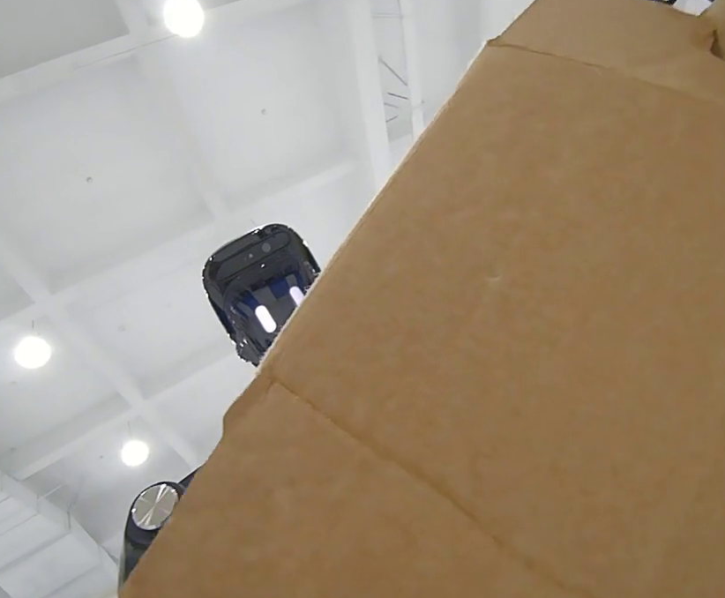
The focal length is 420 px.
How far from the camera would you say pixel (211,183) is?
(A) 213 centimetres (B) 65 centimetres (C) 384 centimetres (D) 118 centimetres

(C)

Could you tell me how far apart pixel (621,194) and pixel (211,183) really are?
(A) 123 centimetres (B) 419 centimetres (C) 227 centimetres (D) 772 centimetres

(B)

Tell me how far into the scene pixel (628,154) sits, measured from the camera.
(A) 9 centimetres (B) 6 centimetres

(B)

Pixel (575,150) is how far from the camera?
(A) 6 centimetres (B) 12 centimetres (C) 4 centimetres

(A)

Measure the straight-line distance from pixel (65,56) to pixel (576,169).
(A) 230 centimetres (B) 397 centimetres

(B)

